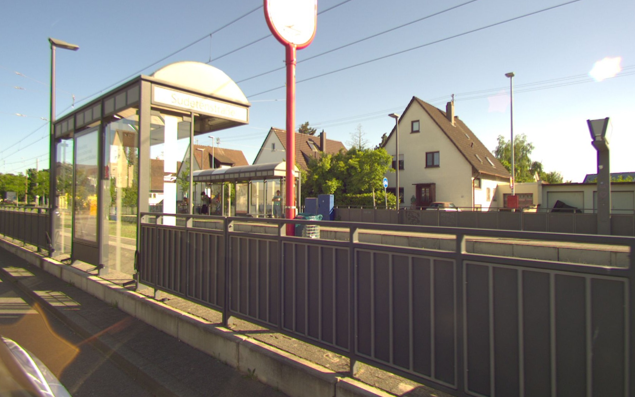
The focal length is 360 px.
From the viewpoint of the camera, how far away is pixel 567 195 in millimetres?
26108

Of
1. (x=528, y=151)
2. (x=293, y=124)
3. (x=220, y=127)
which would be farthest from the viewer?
(x=528, y=151)

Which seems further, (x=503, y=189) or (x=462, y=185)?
(x=503, y=189)

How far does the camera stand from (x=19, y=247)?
9.04 m

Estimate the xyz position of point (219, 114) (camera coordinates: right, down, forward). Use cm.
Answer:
(-148, -124, 542)

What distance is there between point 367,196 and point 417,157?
20.4 ft

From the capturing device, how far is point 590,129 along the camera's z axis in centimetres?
910

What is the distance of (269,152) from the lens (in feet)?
138

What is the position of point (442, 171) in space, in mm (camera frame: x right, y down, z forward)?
(9928, -2085, 28252)

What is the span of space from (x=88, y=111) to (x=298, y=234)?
956 cm

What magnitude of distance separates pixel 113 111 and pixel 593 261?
10.2 metres

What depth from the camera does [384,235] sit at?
11.9 m

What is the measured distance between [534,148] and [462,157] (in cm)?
3620

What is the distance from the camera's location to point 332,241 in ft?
43.8

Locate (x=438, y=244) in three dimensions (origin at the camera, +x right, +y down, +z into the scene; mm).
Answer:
(3618, 1333, 10703)

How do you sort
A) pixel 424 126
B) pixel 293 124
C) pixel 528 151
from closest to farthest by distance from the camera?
pixel 293 124 → pixel 424 126 → pixel 528 151

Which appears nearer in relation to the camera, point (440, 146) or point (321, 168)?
point (440, 146)

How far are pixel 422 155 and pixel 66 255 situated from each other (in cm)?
2629

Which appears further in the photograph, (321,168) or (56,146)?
(321,168)

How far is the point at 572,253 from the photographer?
852 cm

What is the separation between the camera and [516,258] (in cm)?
921

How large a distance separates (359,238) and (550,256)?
567 cm

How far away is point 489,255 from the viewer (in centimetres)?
965
